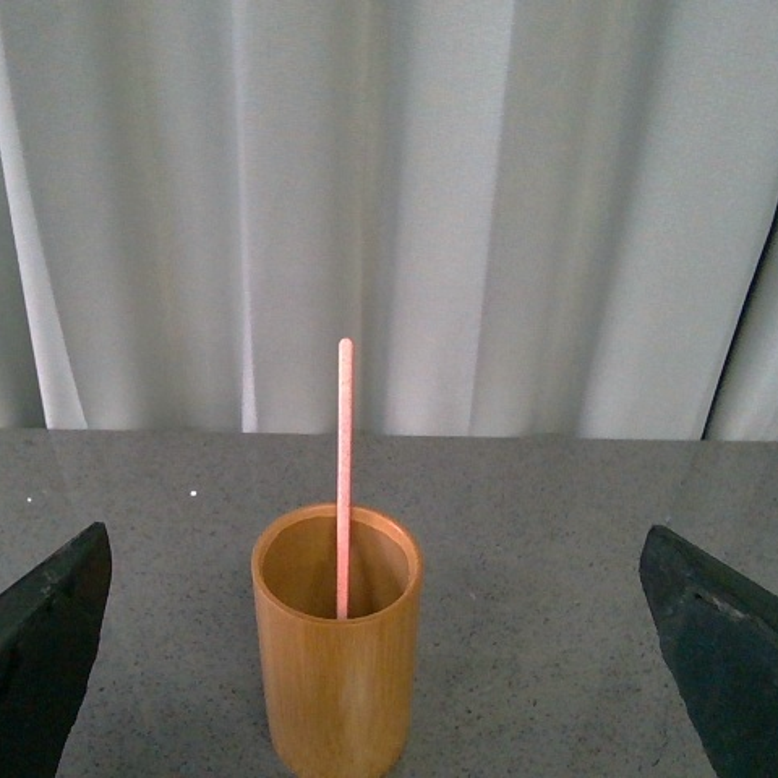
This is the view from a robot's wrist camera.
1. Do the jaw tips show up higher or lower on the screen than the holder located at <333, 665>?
higher
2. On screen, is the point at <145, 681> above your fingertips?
no
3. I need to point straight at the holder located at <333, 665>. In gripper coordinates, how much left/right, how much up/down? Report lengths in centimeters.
0.2 right / 18.3 down
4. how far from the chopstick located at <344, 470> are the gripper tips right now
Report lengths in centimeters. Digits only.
24.0
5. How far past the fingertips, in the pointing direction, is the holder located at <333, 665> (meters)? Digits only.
0.117
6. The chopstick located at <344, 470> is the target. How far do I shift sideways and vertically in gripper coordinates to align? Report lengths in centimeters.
0.9 right / 13.4 down
